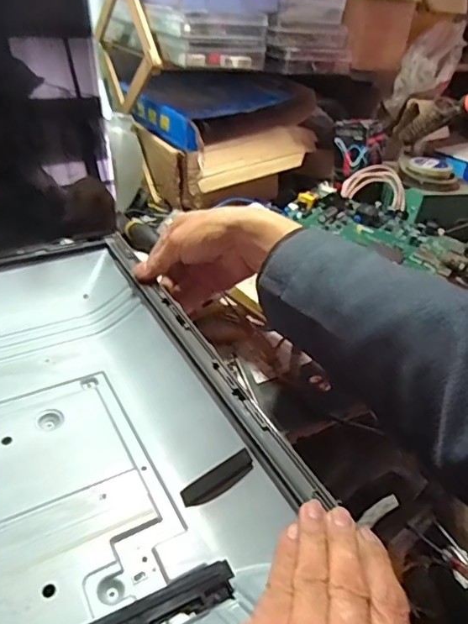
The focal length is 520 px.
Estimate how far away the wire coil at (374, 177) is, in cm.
69.3
